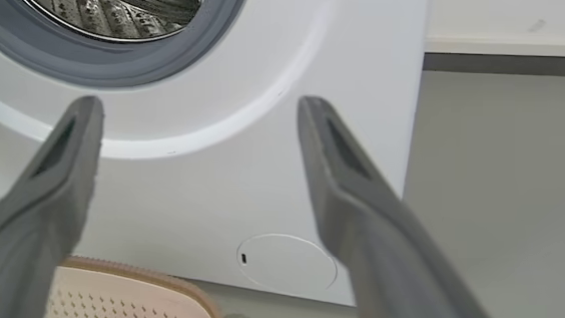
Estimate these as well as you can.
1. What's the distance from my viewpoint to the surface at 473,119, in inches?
Roughly 38.2in
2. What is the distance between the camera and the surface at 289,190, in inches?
Roughly 20.8in
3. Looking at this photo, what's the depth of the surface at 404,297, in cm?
Roughly 7.6cm
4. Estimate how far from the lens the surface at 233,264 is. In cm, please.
Roughly 62.8cm
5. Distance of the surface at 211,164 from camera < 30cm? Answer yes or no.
No
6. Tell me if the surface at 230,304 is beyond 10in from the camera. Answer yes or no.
Yes
